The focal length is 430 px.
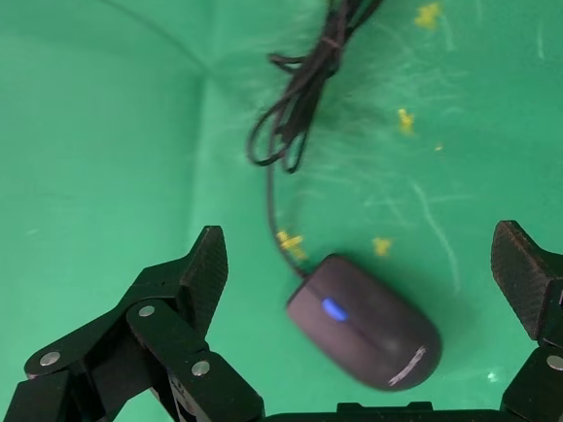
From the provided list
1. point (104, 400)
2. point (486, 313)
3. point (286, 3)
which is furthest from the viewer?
point (486, 313)

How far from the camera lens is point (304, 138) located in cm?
23.4

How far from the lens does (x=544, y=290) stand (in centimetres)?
10.5

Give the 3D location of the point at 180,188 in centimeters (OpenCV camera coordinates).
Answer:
(-5.5, -1.3, 24.2)

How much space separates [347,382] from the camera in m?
0.278

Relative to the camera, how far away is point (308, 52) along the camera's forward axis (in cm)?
22.2

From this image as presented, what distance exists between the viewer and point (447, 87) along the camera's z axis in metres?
0.233

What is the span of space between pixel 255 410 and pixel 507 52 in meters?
0.240

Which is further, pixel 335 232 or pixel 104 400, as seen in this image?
pixel 335 232

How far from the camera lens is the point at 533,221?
255 mm

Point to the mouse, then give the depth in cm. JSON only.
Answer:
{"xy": [365, 320], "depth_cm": 25.0}

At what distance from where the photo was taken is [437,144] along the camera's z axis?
24.1cm

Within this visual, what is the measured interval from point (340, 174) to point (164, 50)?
0.370ft

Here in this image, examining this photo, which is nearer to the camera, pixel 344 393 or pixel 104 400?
pixel 104 400

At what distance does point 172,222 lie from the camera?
0.246 meters

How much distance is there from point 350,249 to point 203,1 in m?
0.156

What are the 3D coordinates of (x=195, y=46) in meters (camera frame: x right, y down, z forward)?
(-0.043, -0.084, 0.224)

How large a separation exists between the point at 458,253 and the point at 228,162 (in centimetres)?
15.2
